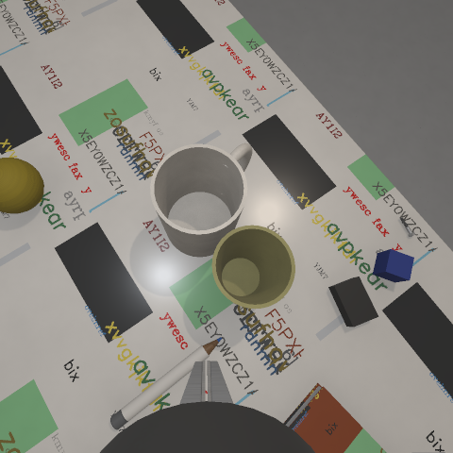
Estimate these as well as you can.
From the current fingertip position, the marker seen at 161,385 is reached by moving 0.04 m left, 0.09 m down and 0.14 m forward.
Aligning the TCP with the cup seen at 253,266 requires a shift to the right.
Laterally, the block seen at 394,265 lies away from the gripper tips by 0.19 m right.
Laterally, the block seen at 353,302 lies away from the gripper tips by 0.15 m right.
Lining the jaws up with the ball seen at 10,185 requires a translation of 0.18 m left and 0.09 m up.
The end effector points straight at the bolt seen at 408,227 after shifting 0.22 m right and 0.05 m up.
Relative to the jaws, the side-to-side position of the surface at 376,300 is 0.18 m right.
